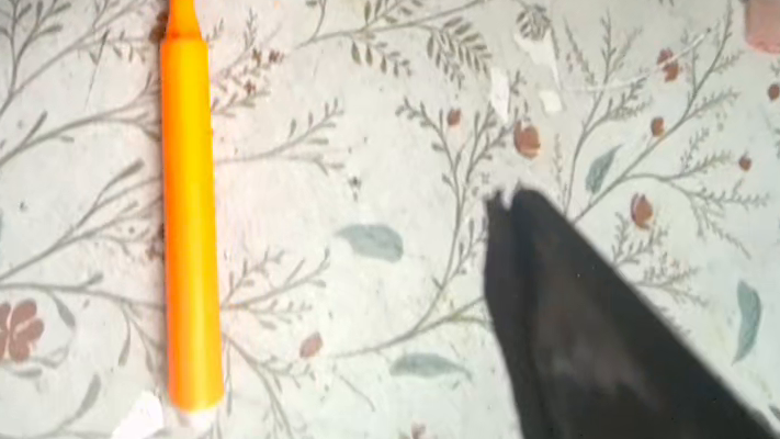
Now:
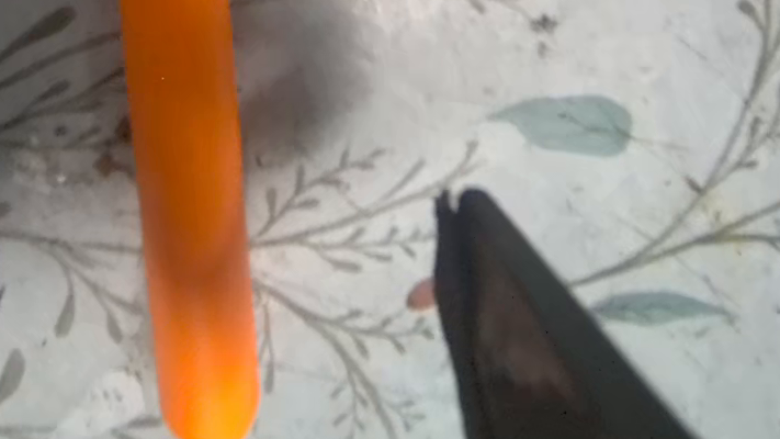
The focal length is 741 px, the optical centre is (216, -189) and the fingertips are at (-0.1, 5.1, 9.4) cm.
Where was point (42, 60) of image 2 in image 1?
[125, 189]
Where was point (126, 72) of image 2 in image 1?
[164, 198]
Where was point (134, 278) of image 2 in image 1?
[160, 327]
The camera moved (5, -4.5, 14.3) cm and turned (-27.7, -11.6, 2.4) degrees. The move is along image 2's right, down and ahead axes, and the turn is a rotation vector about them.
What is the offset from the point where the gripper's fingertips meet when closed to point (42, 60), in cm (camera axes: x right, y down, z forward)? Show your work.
Match in image 1: (125, 189)
Lens distortion: small, but non-square pixels can throw off triangulation
Estimated depth ≈ 10.9 cm
Right of the camera ≈ -2.6 cm
Down from the camera ≈ 3.4 cm
From the fingertips = (right, down, depth) - fingertips = (-2.6, 3.4, 10.9) - (-0.1, 5.1, 9.4) = (-2.5, -1.7, 1.5) cm
Between the fingers? no
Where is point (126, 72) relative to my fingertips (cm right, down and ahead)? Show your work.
Match in image 1: (164, 198)
Lens distortion: small, but non-square pixels can throw off triangulation
Estimated depth ≈ 10.4 cm
Right of the camera ≈ -1.3 cm
Down from the camera ≈ 3.4 cm
From the fingertips = (right, down, depth) - fingertips = (-1.3, 3.4, 10.4) - (-0.1, 5.1, 9.4) = (-1.2, -1.7, 1.0) cm
Between the fingers? no
